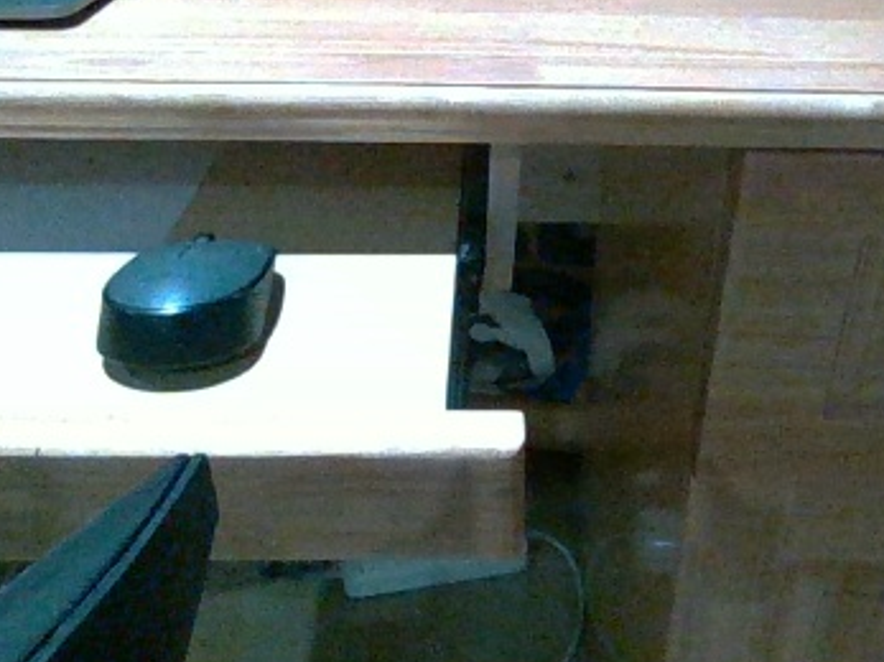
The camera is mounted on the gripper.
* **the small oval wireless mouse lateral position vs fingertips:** left 12.3 centimeters
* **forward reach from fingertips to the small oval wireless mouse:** 22.5 centimeters
